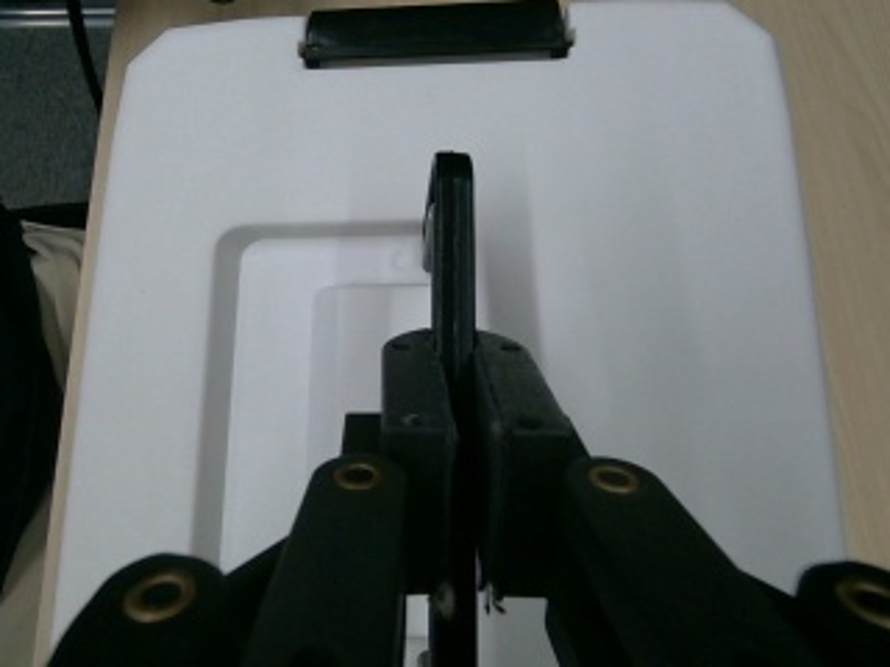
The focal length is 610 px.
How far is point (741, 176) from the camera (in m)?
0.140
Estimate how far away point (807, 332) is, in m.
0.125
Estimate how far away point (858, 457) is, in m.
0.325
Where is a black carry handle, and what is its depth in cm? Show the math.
Pixel: (482, 29)
Edge pixels: (303, 39), (567, 28)
Apparent size = √((567 - 303)² + (39 - 28)²) = 264 px
True size ≈ 6.4 cm
Distance = focal length · true size / apparent size = 610 · 6.4 / 264 = 14.8 cm
